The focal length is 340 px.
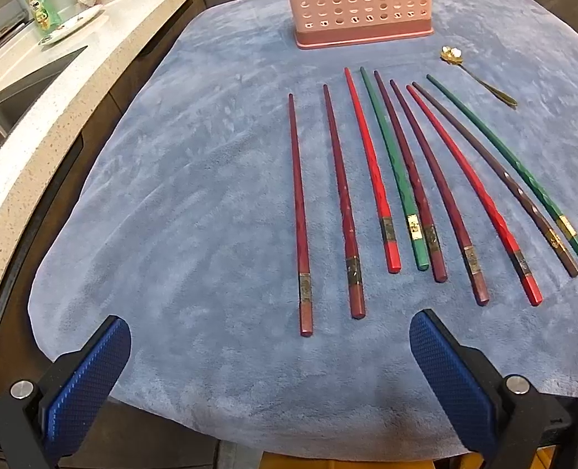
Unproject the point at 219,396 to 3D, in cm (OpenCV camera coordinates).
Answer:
(-4.1, 10.0, 19.0)

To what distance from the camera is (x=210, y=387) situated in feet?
0.634

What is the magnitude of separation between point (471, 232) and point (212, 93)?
309mm

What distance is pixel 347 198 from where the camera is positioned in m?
0.248

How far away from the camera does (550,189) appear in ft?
0.717

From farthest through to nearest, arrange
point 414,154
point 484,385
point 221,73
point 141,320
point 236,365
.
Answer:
point 221,73, point 414,154, point 141,320, point 236,365, point 484,385

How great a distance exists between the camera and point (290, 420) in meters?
0.180

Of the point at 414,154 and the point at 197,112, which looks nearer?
the point at 414,154

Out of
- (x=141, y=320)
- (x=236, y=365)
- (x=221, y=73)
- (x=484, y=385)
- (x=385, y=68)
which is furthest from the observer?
(x=221, y=73)

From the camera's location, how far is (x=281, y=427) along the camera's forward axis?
0.599 ft

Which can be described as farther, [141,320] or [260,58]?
[260,58]

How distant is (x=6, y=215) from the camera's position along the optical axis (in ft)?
0.836

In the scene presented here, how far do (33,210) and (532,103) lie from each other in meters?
0.540

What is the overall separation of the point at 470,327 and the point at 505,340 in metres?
0.025

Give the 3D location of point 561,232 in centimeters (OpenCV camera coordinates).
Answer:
(20.7, 0.3, 19.9)

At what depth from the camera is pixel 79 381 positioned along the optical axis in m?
0.071

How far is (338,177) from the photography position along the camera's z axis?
0.261 meters

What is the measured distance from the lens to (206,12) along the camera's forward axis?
0.561m

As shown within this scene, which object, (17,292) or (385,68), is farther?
(385,68)

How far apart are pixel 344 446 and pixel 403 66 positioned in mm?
361

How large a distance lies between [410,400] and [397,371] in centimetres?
1.9

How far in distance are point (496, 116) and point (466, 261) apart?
0.544ft

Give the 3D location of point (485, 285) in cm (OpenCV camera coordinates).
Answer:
(12.4, 3.4, 18.9)
